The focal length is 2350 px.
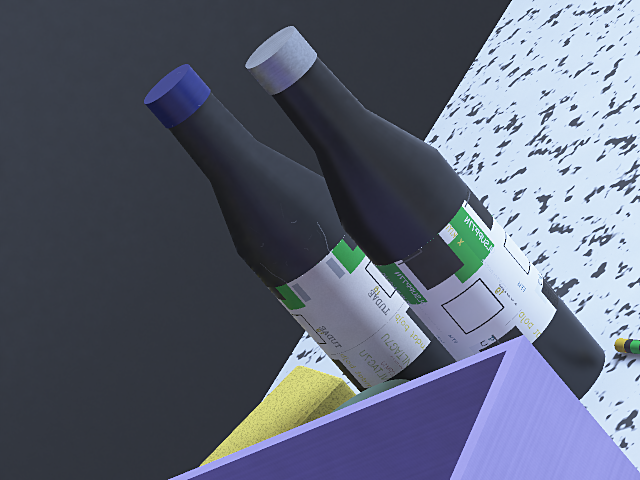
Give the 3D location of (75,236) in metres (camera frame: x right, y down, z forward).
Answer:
(-0.180, -0.003, 1.723)

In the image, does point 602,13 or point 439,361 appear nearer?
point 439,361

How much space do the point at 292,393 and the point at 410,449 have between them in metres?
0.451

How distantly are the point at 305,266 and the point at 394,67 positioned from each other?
830 mm

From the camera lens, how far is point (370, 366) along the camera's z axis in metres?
1.226

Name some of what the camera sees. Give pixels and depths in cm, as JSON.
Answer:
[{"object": "bottle", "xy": [423, 222], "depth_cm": 111.9}]

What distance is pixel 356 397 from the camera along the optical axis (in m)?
1.216

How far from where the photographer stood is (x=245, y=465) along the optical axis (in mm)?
915

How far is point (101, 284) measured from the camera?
1727 millimetres

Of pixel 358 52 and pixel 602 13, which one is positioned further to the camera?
pixel 358 52

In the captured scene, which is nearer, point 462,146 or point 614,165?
point 614,165

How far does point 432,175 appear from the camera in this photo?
1121 millimetres

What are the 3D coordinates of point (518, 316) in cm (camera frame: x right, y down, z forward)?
(9.7, 3.7, 114.2)

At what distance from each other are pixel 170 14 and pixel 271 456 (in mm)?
984

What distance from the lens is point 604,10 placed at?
1563mm

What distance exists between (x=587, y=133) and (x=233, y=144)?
305 mm

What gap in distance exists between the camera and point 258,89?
189.3cm

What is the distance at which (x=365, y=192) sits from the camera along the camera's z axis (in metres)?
1.118
